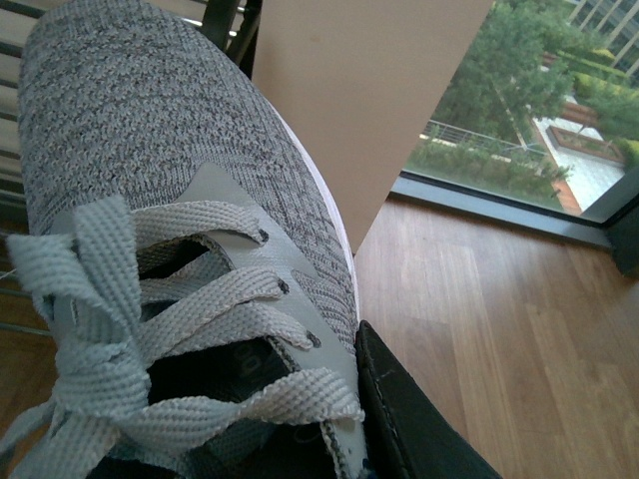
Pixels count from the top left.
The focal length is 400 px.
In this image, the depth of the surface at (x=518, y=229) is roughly 41 in.
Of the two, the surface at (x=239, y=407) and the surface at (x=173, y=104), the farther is the surface at (x=173, y=104).
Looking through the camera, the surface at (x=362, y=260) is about 31 in away.
